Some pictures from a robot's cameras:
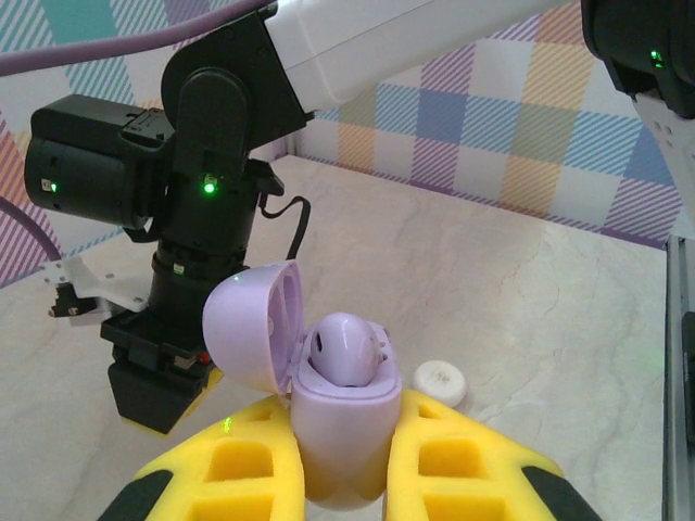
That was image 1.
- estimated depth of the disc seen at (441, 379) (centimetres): 39
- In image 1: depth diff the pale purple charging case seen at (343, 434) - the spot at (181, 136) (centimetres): -14
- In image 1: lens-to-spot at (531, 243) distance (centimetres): 63
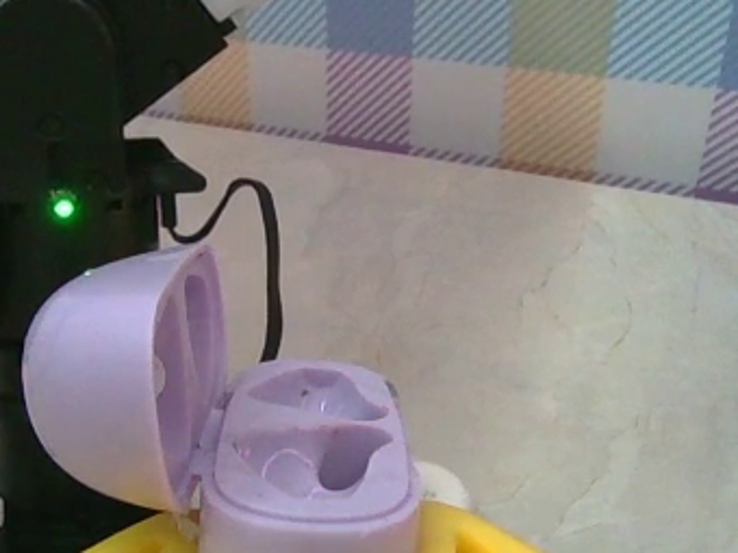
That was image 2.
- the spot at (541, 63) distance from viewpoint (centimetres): 76
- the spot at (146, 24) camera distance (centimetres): 21
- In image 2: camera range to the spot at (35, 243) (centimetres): 24
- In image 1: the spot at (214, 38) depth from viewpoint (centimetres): 20
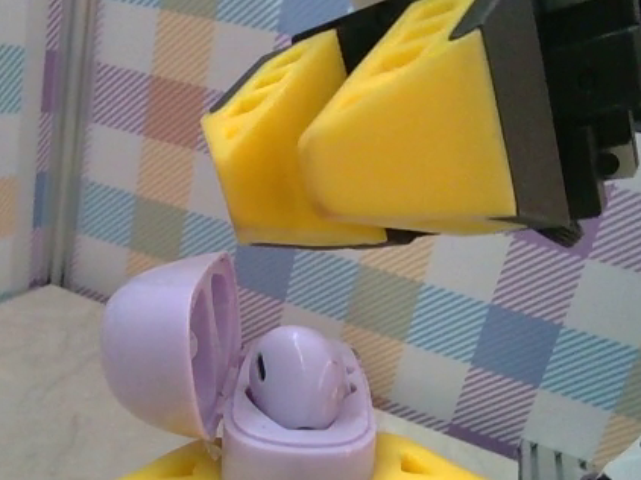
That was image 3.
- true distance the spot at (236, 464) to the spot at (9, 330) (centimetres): 78
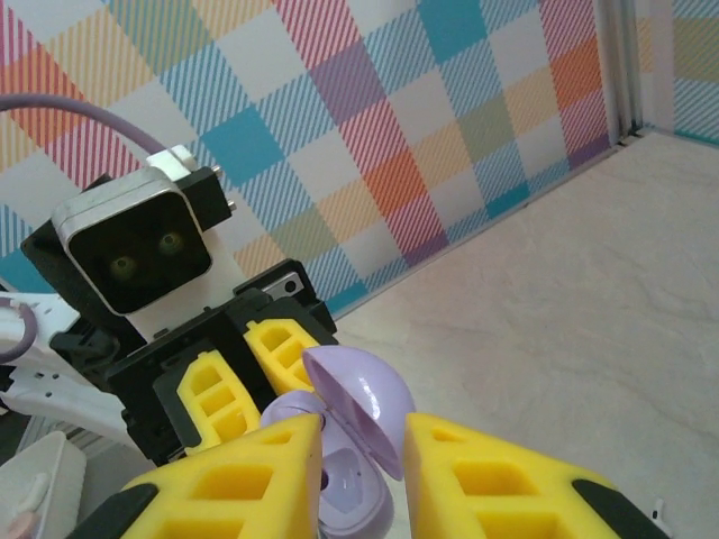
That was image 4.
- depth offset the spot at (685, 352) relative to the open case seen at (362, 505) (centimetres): 33
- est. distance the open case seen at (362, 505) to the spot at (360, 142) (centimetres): 62
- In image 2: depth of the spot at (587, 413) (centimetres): 47
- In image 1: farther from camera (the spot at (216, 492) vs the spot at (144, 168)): spot at (144, 168)
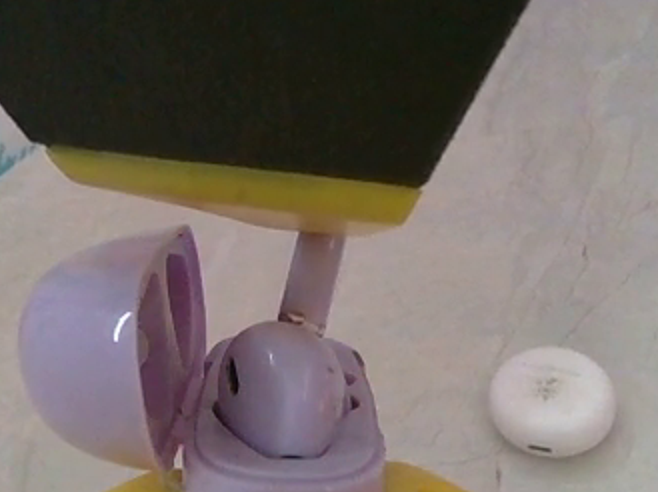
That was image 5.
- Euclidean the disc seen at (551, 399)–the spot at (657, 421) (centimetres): 5
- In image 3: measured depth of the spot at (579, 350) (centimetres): 74
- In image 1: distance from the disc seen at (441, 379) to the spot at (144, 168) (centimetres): 30
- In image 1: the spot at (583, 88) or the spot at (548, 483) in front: spot at (548, 483)
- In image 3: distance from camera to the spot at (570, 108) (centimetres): 15
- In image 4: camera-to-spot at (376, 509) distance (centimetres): 11
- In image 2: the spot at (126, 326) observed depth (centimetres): 7
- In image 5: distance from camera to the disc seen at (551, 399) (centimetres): 32
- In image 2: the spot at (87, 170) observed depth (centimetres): 22
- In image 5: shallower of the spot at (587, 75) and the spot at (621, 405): spot at (621, 405)
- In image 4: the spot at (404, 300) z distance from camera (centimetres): 69
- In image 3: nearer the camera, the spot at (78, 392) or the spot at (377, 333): spot at (78, 392)
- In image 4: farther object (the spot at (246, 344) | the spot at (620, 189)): spot at (620, 189)
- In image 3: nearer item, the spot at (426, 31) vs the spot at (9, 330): spot at (426, 31)
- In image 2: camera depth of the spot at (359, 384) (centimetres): 9
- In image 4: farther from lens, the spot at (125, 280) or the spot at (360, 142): spot at (360, 142)
